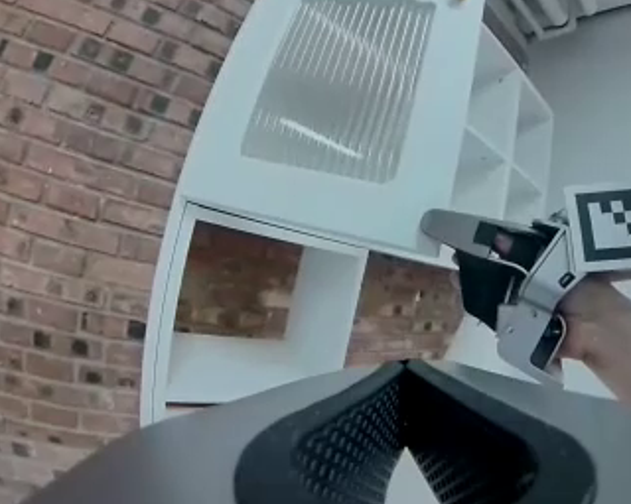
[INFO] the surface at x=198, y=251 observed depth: 26 inches
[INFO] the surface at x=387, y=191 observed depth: 10 inches
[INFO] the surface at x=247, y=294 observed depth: 28 inches
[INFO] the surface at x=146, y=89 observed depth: 22 inches
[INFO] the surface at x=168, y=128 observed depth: 23 inches
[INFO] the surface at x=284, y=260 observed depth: 29 inches
